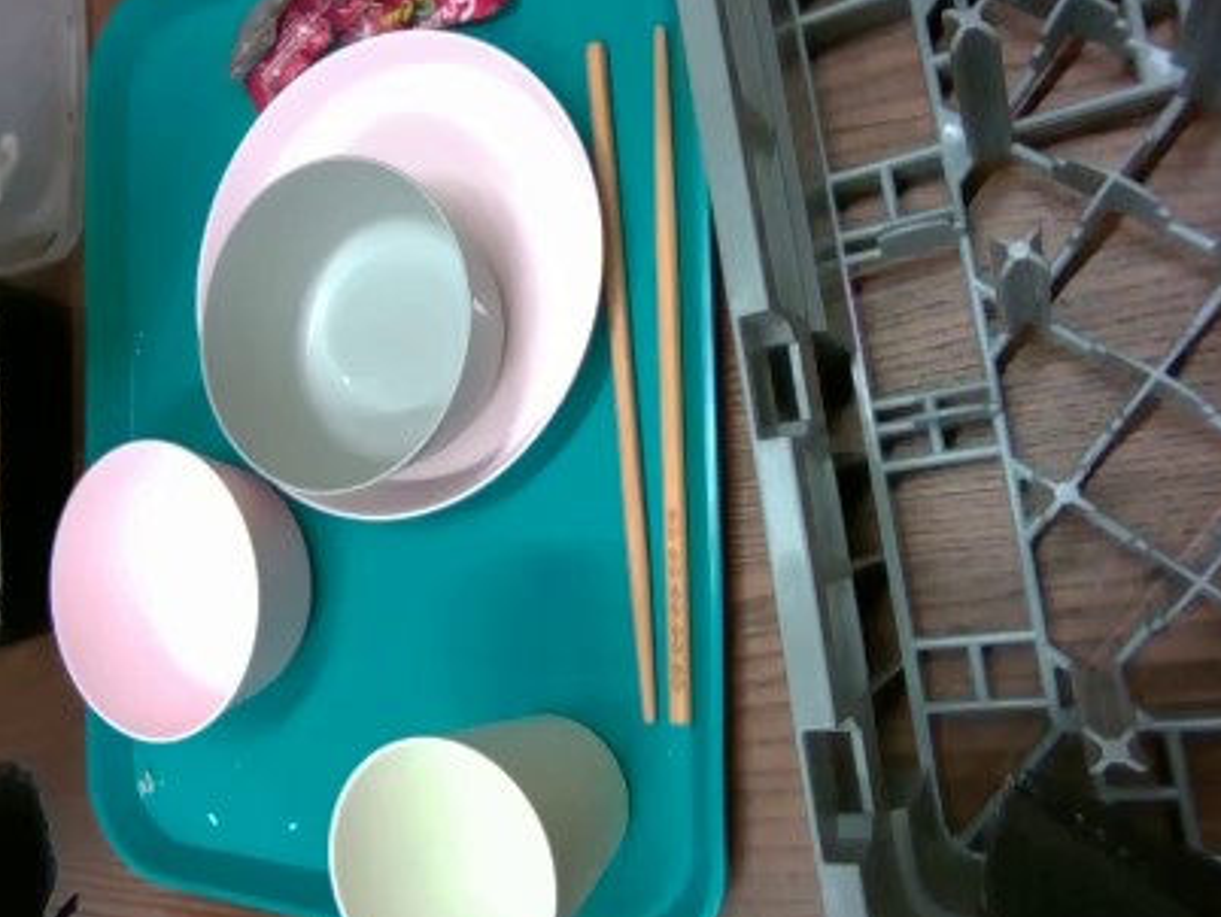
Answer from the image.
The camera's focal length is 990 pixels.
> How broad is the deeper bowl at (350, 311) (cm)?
About 11.5 cm
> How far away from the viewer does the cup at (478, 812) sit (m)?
About 0.291 m
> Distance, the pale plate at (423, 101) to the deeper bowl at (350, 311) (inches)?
About 3.4 in
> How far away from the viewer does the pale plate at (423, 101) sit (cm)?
About 37.6 cm
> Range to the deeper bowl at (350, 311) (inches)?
About 15.6 in
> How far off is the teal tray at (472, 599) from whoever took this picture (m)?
About 0.374 m
